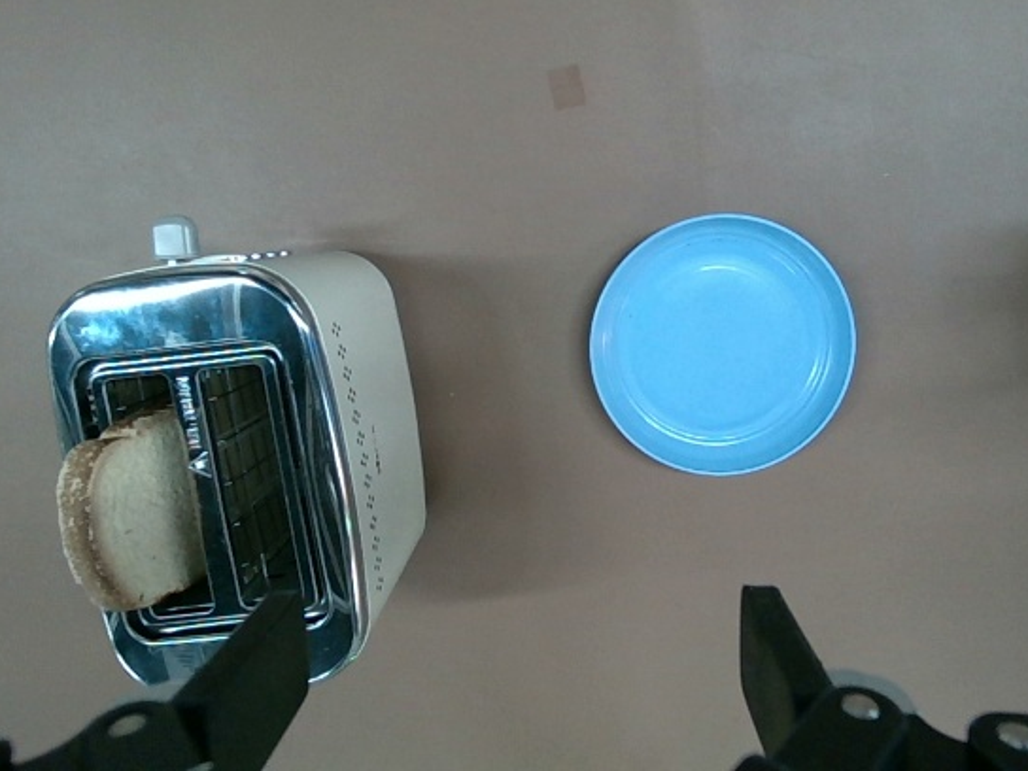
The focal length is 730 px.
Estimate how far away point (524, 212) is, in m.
0.557
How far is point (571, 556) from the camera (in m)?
0.596
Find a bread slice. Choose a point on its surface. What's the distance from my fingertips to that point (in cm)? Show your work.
Where the fingertips would meet: pixel (528, 602), depth ≈ 16.4 cm
Bread slice: pixel (125, 488), depth ≈ 37.7 cm
Forward = object depth − fingertip depth = 37.7 − 16.4 = 21.3 cm
Right of the fingertips ≈ -22.3 cm
Down from the fingertips ≈ 2.2 cm
Distance = √(forward² + right² + down²) = √(21.3² + (-22.3)² + 2.2²) = 30.9 cm
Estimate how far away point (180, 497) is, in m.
0.409
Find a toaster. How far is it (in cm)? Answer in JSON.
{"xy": [273, 350], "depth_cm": 38.8}
